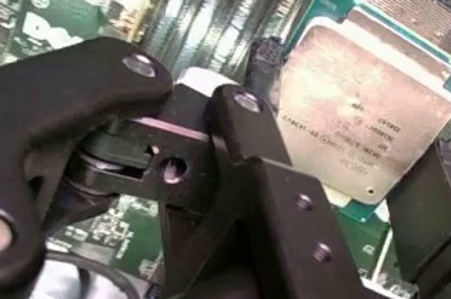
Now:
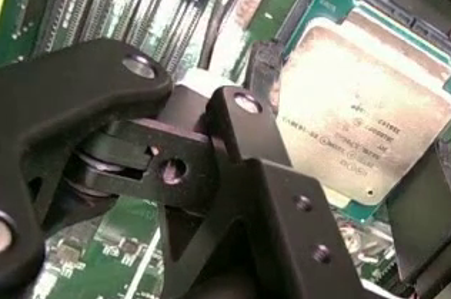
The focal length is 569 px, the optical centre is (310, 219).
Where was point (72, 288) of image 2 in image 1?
[156, 226]
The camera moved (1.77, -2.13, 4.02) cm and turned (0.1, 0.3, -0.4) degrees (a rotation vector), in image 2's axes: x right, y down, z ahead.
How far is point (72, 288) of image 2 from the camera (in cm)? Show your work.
Same point in image 1: (156, 226)
Lens distortion: small
Without the rotation = (156, 226) rotated by (-0.1, -0.3, 0.4) degrees = (153, 226)
Disparity in x = 153 − 72 = 81 px
Pixels from centre = 153 − 310 = -157 px
Depth = (focal length × move right − pixels from centre × move ahead) / disparity = (569 × 1.77 − (-157) × 4.02) / 81 = (1007.13 − (-631.14)) / 81 = 1638.27 / 81 = 20.2 cm
